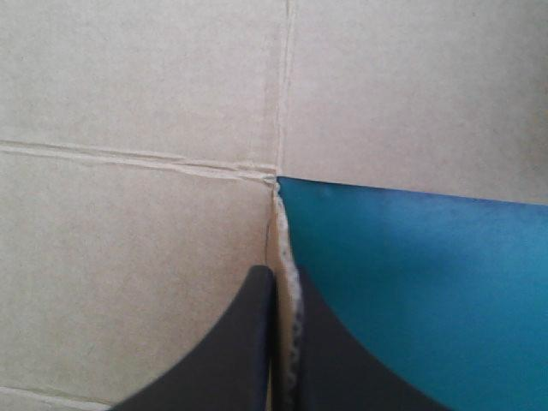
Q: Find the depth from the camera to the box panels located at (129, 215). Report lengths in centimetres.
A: It's about 16.1 centimetres away.
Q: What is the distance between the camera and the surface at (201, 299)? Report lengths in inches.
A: The depth is 6.3 inches.
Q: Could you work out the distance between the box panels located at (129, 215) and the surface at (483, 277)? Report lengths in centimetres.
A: Somewhere around 12.8 centimetres.
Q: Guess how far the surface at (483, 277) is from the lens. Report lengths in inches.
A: About 5.7 inches from the camera.
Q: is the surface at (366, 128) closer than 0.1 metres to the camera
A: no
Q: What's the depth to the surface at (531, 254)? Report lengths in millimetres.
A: 141 millimetres or so.
